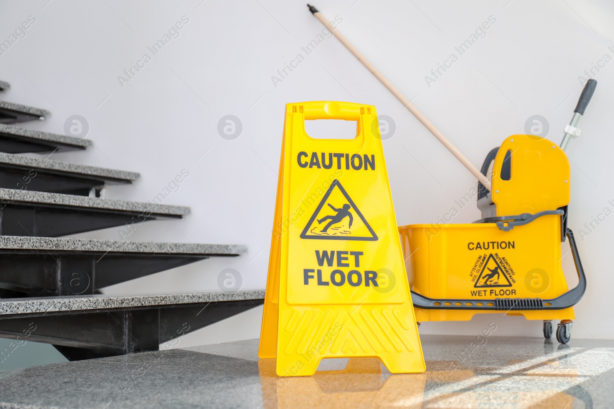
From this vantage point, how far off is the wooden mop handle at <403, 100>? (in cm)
221 centimeters
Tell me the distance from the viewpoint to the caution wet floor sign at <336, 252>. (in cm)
150 centimeters
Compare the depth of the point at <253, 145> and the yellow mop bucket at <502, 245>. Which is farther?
the point at <253, 145>
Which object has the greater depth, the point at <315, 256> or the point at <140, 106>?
the point at <140, 106>
